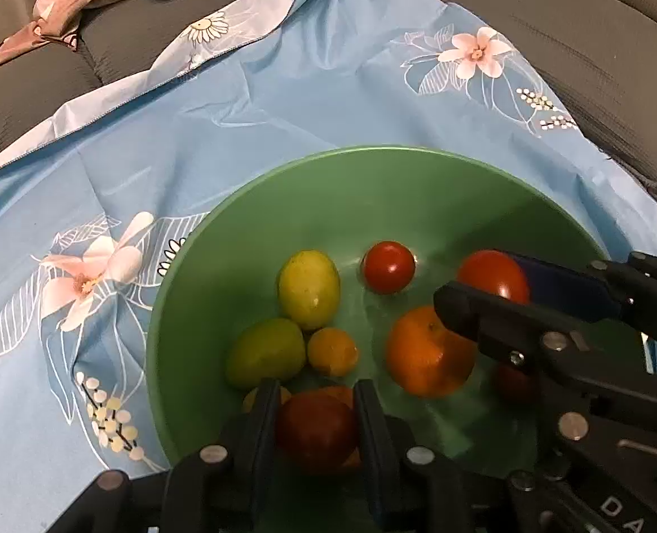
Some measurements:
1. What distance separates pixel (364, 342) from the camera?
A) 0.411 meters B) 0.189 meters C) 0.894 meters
B) 0.189 meters
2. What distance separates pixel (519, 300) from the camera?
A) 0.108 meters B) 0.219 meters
A) 0.108 meters
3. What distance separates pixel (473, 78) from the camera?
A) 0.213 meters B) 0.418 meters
B) 0.418 meters
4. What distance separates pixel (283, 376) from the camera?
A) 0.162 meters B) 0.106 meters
A) 0.162 meters
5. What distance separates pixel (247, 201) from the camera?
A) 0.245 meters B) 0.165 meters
B) 0.165 meters
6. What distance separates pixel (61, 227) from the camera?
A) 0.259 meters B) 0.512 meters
A) 0.259 meters
